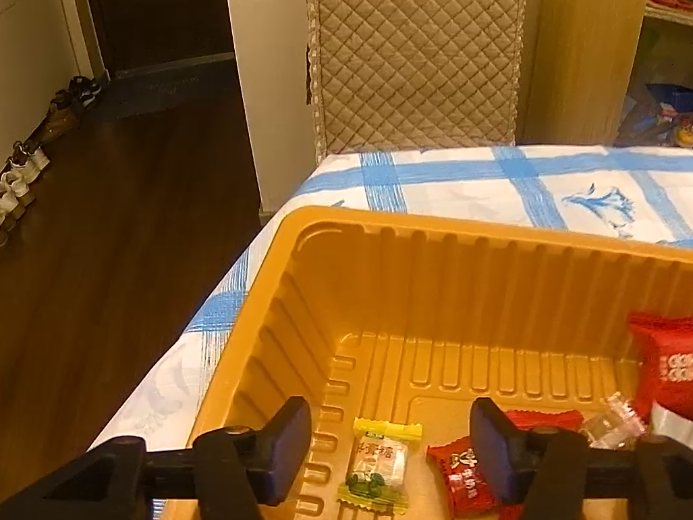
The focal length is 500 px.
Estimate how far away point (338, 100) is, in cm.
94.2
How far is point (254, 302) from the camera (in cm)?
20.9
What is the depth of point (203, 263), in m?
1.397
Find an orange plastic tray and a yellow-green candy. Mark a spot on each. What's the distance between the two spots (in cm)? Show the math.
Orange plastic tray: at (490, 256), depth ≈ 24.4 cm
Yellow-green candy: at (378, 463), depth ≈ 21.3 cm
Difference in the image plane ≈ 10.7 cm
Depth difference = 24.4 − 21.3 = 3.1 cm
Total distance = √(difference in the image plane² + depth difference²) = √(10.7² + 3.1²) = 11.1 cm
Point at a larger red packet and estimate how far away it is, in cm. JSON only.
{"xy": [673, 374], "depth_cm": 22.4}
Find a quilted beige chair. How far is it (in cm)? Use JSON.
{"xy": [414, 26], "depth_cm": 86.8}
